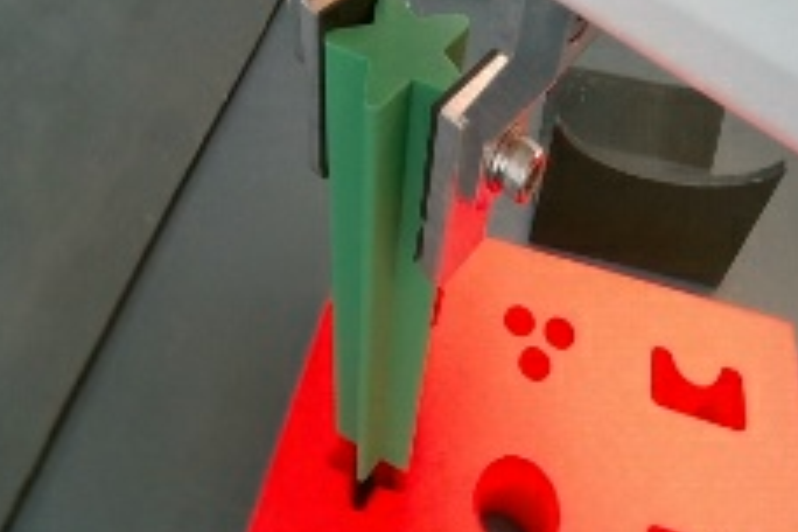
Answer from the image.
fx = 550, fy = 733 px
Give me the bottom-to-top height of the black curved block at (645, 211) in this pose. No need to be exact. approximately 62 mm
